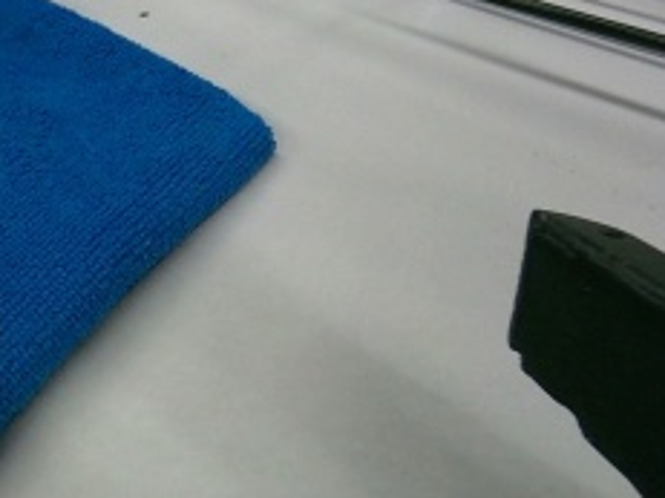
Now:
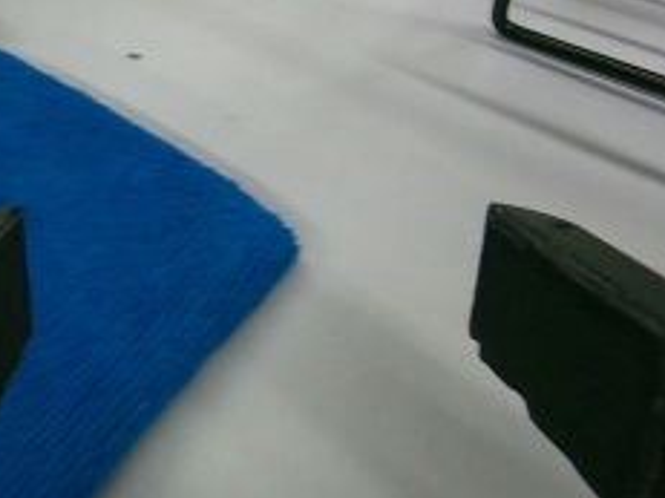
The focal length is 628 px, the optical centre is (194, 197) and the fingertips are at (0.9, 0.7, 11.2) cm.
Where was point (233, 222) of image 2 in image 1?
[223, 118]
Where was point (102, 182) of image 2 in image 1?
[116, 90]
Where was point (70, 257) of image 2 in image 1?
[91, 141]
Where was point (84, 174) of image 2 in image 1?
[101, 85]
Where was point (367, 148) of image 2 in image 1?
[334, 73]
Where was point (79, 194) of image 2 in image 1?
[99, 106]
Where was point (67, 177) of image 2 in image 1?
[86, 89]
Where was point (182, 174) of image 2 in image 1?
[183, 81]
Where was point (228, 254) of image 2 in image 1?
[219, 141]
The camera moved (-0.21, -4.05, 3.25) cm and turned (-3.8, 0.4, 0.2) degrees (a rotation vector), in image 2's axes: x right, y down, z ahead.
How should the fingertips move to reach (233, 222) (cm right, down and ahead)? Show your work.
In image 1: (223, 118)
Lens distortion: small
With the camera's turn undone = (223, 118) rotated by (3.8, -0.4, -0.2) degrees = (219, 75)
Shift in y = 75 - 222 = -147 px
Pixels from centre = 75 - 197 = -122 px
Depth = (focal length · move down - pixels from centre · move ahead) / shift = (628 · (-4.05) - (-122) · 3.25) / (-147) = (-2543.4 - (-396.5)) / (-147) = -2146.9 / (-147) = 14.6 cm
Right of the camera = (x - centre x) · depth / focal length = (233 - 194) · 14.6 / 628 = 0.9 cm
Down from the camera = (y - centre y) · depth / focal length = (222 - 197) · 14.6 / 628 = 0.6 cm
From the fingertips = (right, down, depth) - fingertips = (0.9, 0.6, 14.6) - (0.9, 0.7, 11.2) = (0.0, -0.1, 3.4) cm
Between the fingers? no
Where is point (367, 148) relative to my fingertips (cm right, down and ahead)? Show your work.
In image 1: (334, 73)
Lens distortion: small
With the camera's turn undone = (334, 73) rotated by (3.8, -0.4, -0.2) degrees = (331, 29)
Shift in y = 29 - 148 = -119 px
Pixels from centre = 29 - 197 = -168 px
Depth = (focal length · move down - pixels from centre · move ahead) / shift = (628 · (-4.05) - (-168) · 3.25) / (-119) = (-2543.4 - (-546)) / (-119) = -1997.4 / (-119) = 16.8 cm
Right of the camera = (x - centre x) · depth / focal length = (367 - 194) · 16.8 / 628 = 4.6 cm
Down from the camera = (y - centre y) · depth / focal length = (148 - 197) · 16.8 / 628 = -1.3 cm
From the fingertips = (right, down, depth) - fingertips = (4.6, -1.3, 16.8) - (0.9, 0.7, 11.2) = (3.7, -2.0, 5.6) cm
Between the fingers? no
